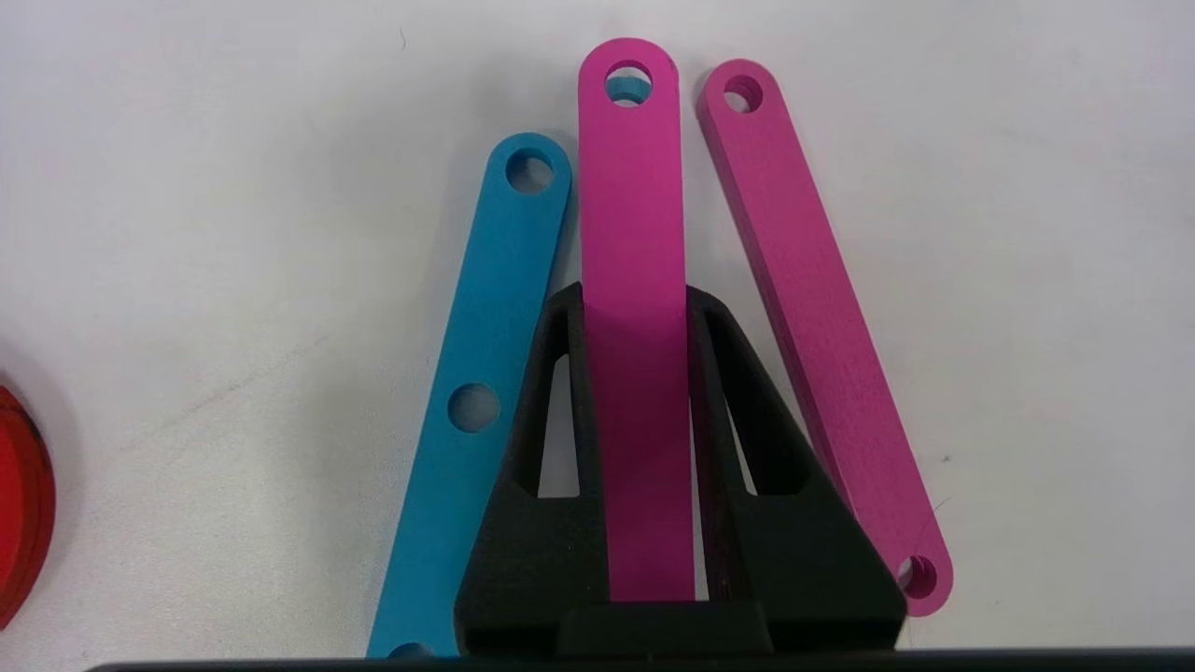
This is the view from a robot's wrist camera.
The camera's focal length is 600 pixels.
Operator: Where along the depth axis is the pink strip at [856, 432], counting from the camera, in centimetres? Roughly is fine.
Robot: about 13 centimeters
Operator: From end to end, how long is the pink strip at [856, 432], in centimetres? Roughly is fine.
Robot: about 13 centimeters
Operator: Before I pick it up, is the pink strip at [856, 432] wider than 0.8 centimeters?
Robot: yes
